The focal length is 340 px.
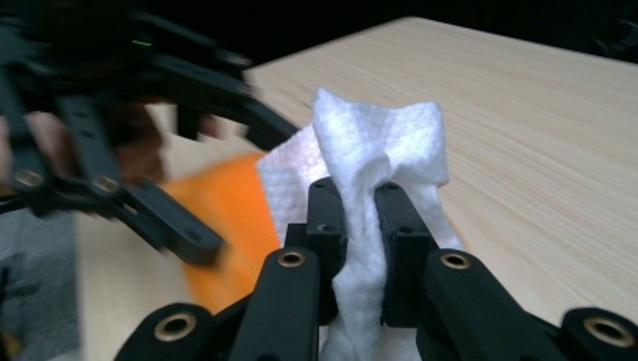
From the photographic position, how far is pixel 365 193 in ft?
0.30

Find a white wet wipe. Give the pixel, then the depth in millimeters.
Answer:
(379,139), 100 millimeters

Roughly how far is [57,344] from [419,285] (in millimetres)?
1256

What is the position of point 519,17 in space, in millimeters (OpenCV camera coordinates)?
(817, -661, 1372)

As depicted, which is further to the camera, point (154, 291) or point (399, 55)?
point (399, 55)

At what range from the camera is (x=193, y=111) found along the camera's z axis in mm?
181

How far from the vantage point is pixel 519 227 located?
0.780 ft

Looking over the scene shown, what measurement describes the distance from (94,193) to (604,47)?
1.92 metres

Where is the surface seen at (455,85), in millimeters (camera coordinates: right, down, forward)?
(166, -116, 411)

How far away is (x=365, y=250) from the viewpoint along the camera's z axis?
82 millimetres

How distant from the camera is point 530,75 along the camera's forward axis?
0.41m

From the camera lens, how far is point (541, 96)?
1.212ft

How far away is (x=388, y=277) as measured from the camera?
0.253 feet

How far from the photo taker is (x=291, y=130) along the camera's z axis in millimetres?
165

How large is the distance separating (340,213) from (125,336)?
0.20 m

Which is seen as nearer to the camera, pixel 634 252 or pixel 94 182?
pixel 94 182

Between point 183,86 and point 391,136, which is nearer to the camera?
point 391,136

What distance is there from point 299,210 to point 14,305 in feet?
4.65
